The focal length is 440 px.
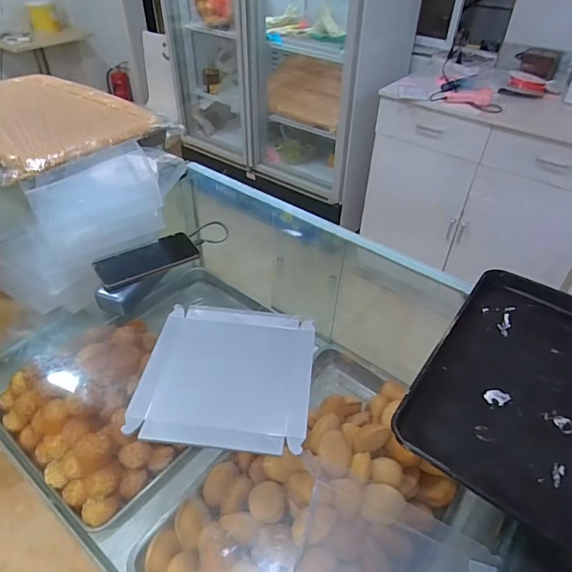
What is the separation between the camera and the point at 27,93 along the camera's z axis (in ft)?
3.940

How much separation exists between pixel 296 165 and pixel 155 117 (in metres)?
1.206

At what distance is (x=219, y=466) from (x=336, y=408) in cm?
24.7

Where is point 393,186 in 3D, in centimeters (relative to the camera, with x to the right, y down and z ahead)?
(47.2, -43.8, 191.7)

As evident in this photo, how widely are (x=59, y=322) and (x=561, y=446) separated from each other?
1.018 m

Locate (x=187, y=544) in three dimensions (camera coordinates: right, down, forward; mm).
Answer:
(-160, 419, 708)

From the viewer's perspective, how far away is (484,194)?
1680 millimetres

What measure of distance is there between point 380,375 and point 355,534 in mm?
345

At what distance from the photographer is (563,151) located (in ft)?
4.725

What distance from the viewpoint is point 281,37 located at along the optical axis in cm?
206.1

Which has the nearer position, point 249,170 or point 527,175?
point 527,175

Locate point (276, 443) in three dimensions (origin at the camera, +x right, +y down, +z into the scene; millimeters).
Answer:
(-12, 188, 523)

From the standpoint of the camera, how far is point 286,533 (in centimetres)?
68.3

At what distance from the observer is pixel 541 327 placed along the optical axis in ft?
2.203

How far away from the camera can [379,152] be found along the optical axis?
6.166ft

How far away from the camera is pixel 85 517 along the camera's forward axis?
0.737 meters

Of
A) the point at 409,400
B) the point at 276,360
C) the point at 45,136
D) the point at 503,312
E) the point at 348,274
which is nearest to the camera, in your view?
the point at 409,400

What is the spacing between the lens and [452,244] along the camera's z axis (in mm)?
1844

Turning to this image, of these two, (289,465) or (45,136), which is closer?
(289,465)

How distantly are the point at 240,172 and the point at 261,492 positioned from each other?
207.6cm

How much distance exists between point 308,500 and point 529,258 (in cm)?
139.7

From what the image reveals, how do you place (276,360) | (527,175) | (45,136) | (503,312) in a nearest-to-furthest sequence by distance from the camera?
1. (276,360)
2. (503,312)
3. (45,136)
4. (527,175)

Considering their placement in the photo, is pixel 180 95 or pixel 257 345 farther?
pixel 180 95
